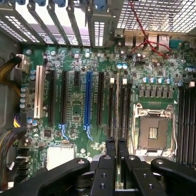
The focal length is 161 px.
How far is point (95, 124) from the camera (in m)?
0.28
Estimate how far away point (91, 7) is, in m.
0.17
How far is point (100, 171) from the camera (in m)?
0.09
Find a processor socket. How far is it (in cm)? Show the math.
Position in the image: (154, 130)
Endpoints: (132, 128), (175, 130)
Apparent span = √((175 − 132)² + (130 − 128)²) = 43 px
Physical span ≈ 7.7 cm
Distance from the camera = focal length × physical span / apparent span = 161 × 7.7 / 43 = 28.8 cm
